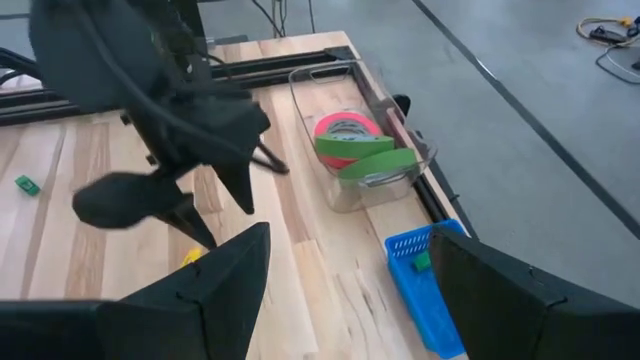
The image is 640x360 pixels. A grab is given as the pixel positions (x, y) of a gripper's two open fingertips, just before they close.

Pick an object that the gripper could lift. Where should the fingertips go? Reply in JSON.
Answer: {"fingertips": [[18, 195], [41, 179]]}

